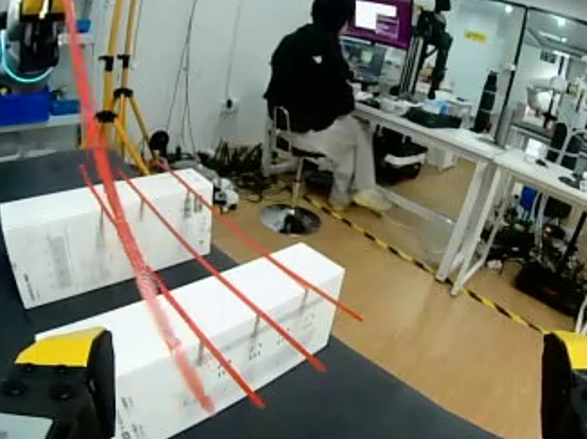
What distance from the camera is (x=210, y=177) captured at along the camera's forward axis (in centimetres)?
241.2

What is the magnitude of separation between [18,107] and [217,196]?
4.149 feet

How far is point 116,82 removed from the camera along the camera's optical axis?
6.815 ft

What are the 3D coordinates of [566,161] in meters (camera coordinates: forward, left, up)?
(2.236, -1.976, 0.369)

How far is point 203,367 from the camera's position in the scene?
274 mm

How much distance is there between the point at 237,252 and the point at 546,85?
7.979ft

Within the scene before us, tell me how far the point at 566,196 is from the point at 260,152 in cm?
225.5

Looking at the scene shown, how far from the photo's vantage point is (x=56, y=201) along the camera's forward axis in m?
0.381

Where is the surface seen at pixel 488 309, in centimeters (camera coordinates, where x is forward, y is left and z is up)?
(171.9, -97.1, -48.5)

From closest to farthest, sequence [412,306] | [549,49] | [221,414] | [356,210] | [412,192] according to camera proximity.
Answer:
1. [221,414]
2. [412,306]
3. [356,210]
4. [412,192]
5. [549,49]

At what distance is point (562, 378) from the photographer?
0.068 meters

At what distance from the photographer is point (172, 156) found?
2544 millimetres

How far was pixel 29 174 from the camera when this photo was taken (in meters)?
0.642

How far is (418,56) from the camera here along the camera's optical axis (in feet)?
9.273

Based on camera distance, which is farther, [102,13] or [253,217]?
[253,217]

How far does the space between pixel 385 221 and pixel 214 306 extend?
89.24 inches

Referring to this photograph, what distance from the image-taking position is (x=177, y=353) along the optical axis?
0.245 meters

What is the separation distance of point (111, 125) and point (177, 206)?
1645mm

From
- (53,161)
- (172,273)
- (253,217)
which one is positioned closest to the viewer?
(172,273)

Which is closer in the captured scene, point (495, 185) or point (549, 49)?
point (495, 185)

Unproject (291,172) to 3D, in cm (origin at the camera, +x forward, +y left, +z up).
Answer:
(295.3, 1.5, 36.4)

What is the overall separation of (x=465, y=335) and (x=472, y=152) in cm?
84.5

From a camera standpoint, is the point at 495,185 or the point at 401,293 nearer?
the point at 495,185
